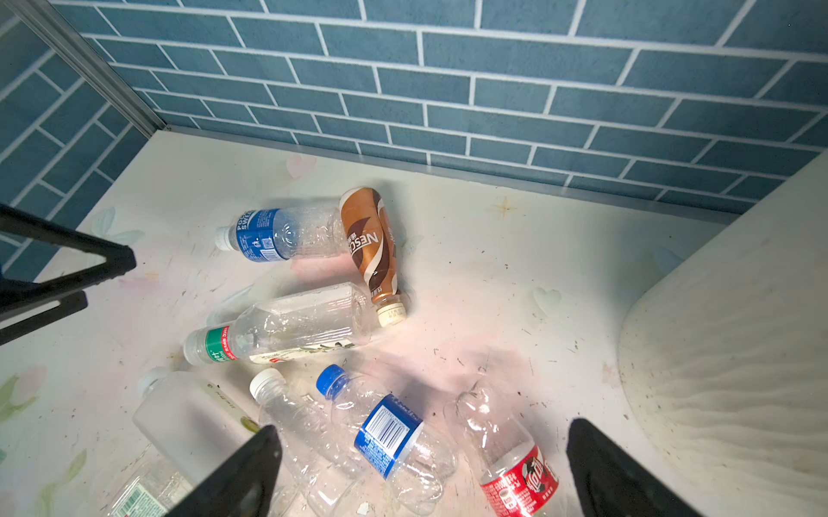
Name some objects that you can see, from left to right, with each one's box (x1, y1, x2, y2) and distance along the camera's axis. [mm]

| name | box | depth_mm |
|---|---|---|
| clear plastic bottle | [105, 459, 193, 517] | 303 |
| clear plastic bottle | [132, 367, 297, 515] | 287 |
| clear plastic bottle | [184, 282, 377, 365] | 302 |
| clear plastic bottle | [215, 204, 348, 262] | 360 |
| clear plastic bottle | [250, 368, 367, 517] | 305 |
| clear plastic bottle | [317, 365, 457, 515] | 259 |
| brown Nescafe bottle | [339, 187, 406, 327] | 347 |
| clear plastic bottle | [444, 379, 566, 517] | 240 |

